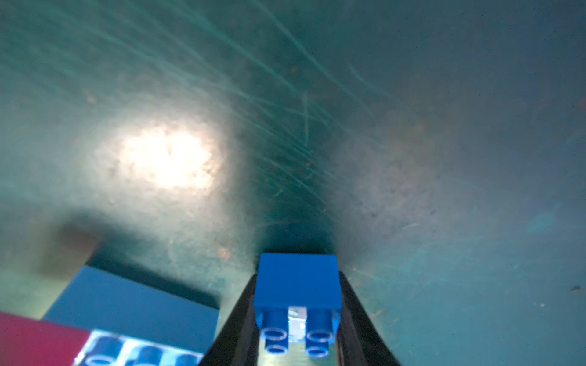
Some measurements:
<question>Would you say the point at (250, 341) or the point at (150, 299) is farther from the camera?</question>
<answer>point at (150, 299)</answer>
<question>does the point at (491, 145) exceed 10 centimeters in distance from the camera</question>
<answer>No.</answer>
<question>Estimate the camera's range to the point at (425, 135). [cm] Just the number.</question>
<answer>6.7</answer>
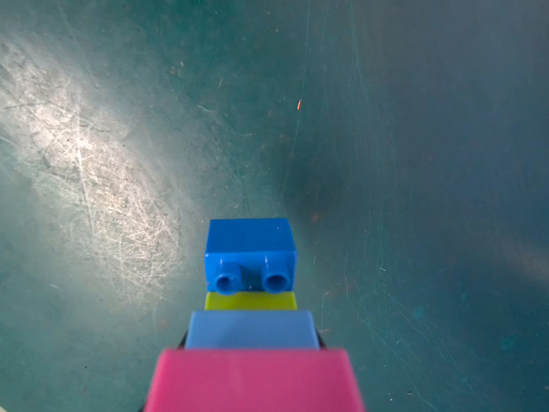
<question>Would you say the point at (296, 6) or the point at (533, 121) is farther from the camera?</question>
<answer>point at (533, 121)</answer>
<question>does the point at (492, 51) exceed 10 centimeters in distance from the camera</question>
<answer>Yes.</answer>
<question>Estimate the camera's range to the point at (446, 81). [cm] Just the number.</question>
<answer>20.3</answer>
